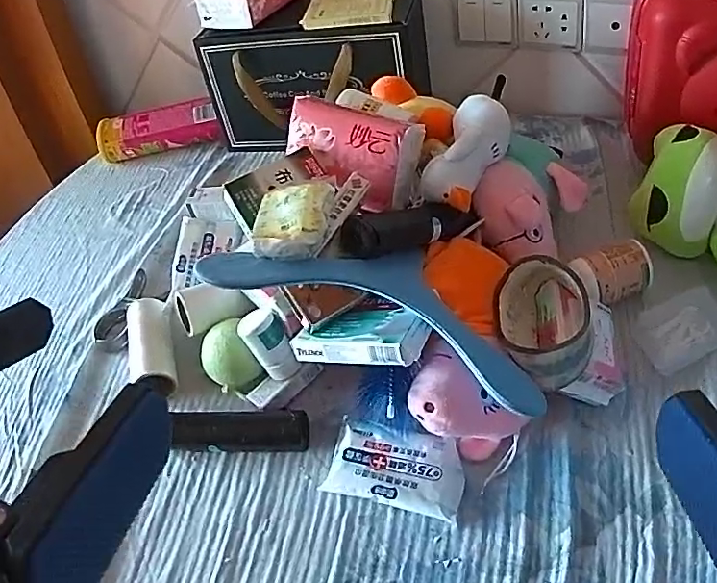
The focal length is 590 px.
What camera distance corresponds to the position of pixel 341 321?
0.483 m

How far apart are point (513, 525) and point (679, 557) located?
0.135 m

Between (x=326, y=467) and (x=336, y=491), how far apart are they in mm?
33

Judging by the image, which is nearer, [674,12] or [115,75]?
[674,12]

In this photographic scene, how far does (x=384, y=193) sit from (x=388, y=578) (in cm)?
32.2

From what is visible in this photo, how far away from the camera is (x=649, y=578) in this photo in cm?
37.2

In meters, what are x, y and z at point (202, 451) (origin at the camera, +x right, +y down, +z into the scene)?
(-0.143, 0.148, 0.516)

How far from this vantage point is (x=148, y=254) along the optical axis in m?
0.699

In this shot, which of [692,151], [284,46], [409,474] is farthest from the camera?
[284,46]

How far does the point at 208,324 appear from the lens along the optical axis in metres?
0.557

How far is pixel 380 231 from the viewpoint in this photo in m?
0.462

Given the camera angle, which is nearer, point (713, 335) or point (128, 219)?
point (713, 335)

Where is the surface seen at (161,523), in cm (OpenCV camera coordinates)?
(-17.5, 20.7, 47.6)

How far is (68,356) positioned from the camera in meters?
0.621

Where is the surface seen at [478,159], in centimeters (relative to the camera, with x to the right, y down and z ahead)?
(10.7, -11.8, 51.5)

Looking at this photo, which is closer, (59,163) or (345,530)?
(345,530)

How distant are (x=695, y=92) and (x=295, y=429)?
0.517m

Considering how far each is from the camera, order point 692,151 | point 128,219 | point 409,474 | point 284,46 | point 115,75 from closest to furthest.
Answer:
1. point 409,474
2. point 692,151
3. point 284,46
4. point 128,219
5. point 115,75

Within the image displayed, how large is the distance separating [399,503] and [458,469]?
55mm

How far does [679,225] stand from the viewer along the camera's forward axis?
1.710 feet

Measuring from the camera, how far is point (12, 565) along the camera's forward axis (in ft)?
0.235

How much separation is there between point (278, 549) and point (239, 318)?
21.6 centimetres

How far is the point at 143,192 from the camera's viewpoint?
795 millimetres
